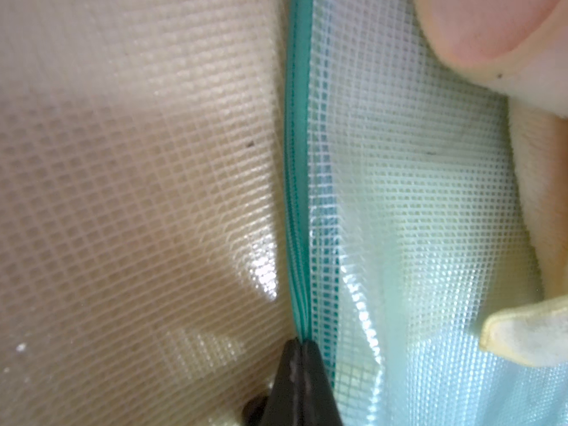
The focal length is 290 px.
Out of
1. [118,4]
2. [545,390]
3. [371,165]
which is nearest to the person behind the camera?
[118,4]

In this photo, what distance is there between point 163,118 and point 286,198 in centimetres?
3.9

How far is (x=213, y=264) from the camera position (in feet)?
0.278

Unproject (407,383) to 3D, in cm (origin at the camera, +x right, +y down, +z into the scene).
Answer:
(5.2, 6.6, 12.2)

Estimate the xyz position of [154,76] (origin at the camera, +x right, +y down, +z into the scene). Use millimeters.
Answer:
(-29, -29, 64)

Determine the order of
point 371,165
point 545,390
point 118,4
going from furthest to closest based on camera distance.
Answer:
point 545,390, point 371,165, point 118,4

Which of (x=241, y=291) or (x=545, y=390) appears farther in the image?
(x=545, y=390)

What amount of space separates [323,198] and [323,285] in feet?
0.094

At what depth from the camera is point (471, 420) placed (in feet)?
0.470

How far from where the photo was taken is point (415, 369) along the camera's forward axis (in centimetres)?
12.2

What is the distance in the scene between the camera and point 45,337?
0.234 ft

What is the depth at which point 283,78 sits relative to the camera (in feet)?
0.248

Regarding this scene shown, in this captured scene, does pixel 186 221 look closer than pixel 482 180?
Yes

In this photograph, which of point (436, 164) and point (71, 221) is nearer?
point (71, 221)

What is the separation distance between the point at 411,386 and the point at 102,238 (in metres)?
0.128

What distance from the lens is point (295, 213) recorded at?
0.089 m

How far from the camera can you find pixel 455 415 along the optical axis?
0.138m

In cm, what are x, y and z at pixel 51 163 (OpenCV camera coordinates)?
(-4.9, -1.0, 6.2)

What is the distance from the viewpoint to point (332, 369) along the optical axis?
107 millimetres

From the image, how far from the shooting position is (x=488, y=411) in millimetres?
147

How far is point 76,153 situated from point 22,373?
0.050 m

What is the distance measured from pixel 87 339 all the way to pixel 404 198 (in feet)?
0.323

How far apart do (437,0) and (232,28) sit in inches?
2.18
